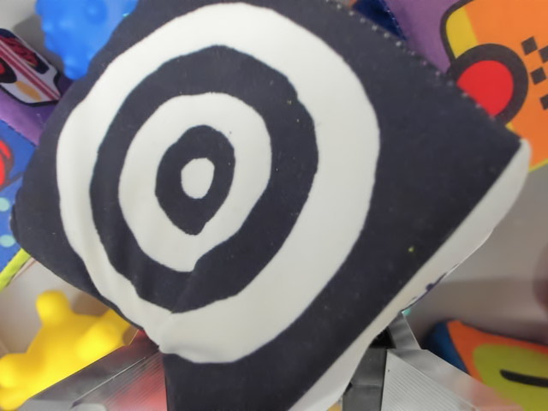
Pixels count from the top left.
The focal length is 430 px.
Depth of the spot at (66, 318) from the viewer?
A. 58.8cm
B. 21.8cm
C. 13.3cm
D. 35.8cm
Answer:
B.
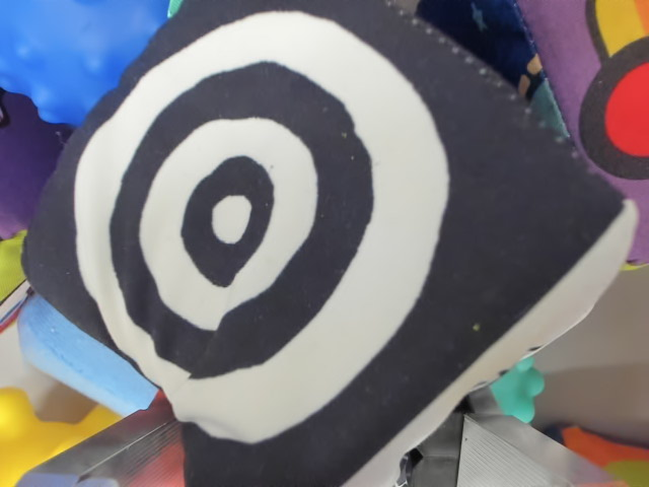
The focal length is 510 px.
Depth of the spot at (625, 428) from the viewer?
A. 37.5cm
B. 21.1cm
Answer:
B.
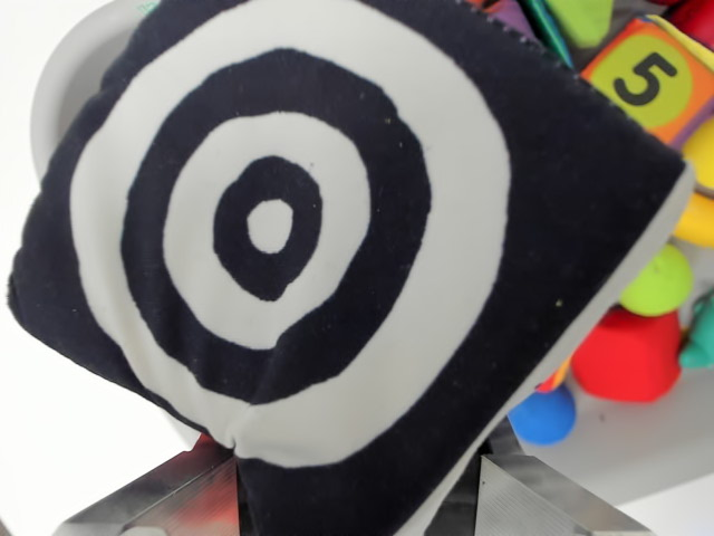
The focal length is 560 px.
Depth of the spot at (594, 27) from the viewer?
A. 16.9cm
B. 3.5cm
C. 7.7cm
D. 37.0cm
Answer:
D.
